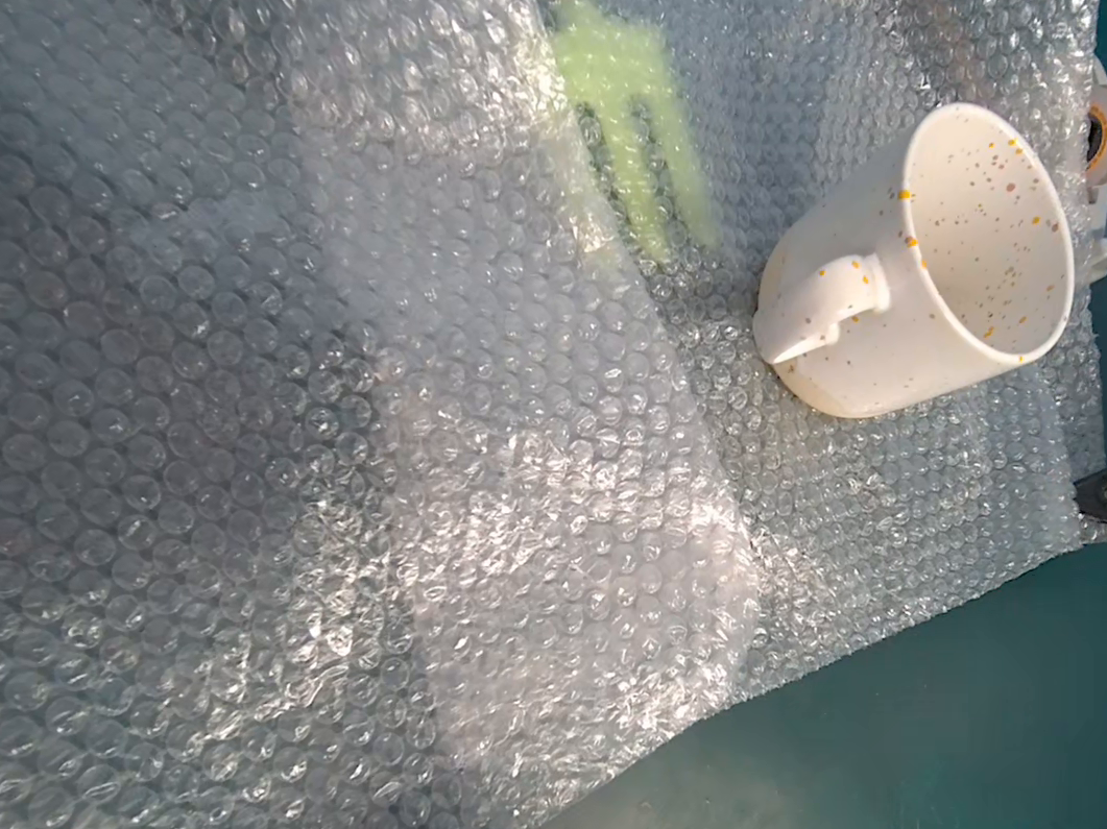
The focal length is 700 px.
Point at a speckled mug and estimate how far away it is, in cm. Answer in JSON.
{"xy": [914, 290], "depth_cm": 23.5}
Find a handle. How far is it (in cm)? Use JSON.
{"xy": [796, 324], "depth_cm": 26.1}
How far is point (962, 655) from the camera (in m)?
0.343
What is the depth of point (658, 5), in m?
0.292
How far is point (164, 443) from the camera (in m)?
0.194
